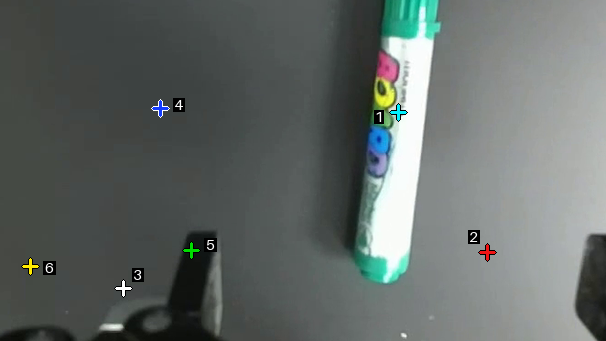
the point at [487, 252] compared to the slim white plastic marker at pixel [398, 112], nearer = The slim white plastic marker at pixel [398, 112]
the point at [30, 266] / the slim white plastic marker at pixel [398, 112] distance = 15.2 cm
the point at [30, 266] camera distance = 25.6 cm
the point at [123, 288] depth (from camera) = 26.0 cm
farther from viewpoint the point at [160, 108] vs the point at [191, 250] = The point at [160, 108]
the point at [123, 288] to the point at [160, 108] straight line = 7.4 cm
